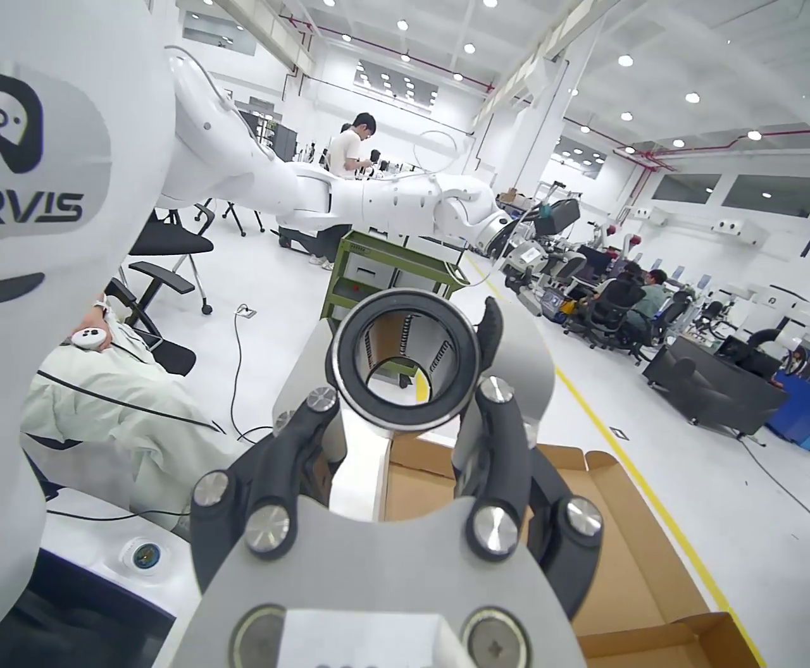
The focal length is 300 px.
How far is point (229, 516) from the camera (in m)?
0.065
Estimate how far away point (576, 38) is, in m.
3.407
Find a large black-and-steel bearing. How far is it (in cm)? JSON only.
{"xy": [417, 326], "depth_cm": 11.4}
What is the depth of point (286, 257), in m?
3.269
